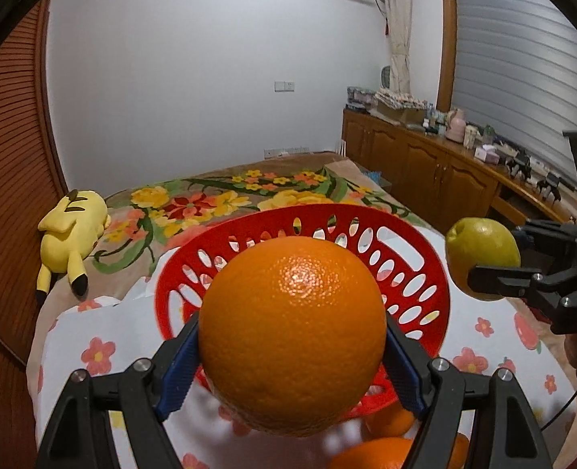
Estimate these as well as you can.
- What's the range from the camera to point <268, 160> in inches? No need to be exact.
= 56
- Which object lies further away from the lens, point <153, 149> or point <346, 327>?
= point <153, 149>
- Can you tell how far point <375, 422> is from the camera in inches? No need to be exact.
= 6
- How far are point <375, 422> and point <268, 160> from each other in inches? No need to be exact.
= 55
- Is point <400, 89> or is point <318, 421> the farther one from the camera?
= point <400, 89>
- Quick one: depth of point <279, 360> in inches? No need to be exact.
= 3
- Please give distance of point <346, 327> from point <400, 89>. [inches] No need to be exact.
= 88
